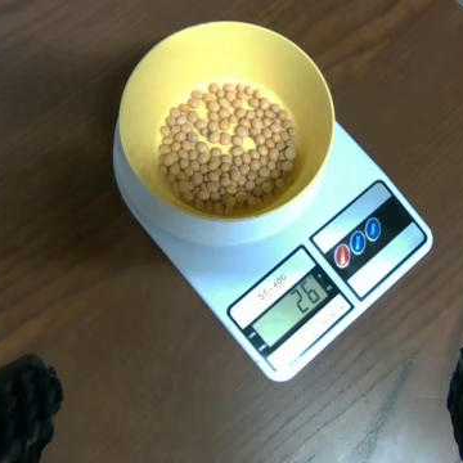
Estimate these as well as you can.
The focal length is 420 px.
**Question:** I need the offset from my fingertips to the pale yellow bowl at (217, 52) along my own left/right, up/down and forward/back axes.
**Answer:** Left: 2.4 centimeters, up: 5.9 centimeters and forward: 20.8 centimeters

**Question:** Say the depth of the white scale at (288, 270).
**Answer:** 27.7 centimeters

**Question:** Determine the axial distance between the fingertips and the display.
**Answer:** 16.0 centimeters

**Question:** side-to-side offset of the white scale from fingertips
**Answer:** Right: 2.1 centimeters

**Question:** how much left or right till im lined up with the display
**Answer:** Right: 3.3 centimeters

